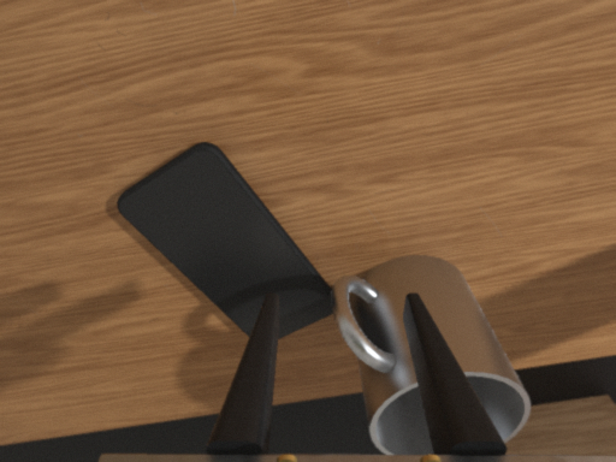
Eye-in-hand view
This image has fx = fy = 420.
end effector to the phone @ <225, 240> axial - 87 millimeters
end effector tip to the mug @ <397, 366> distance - 75 millimeters
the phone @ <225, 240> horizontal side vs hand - left
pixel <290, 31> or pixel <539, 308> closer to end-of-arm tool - pixel <290, 31>
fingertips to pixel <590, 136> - 179 millimeters
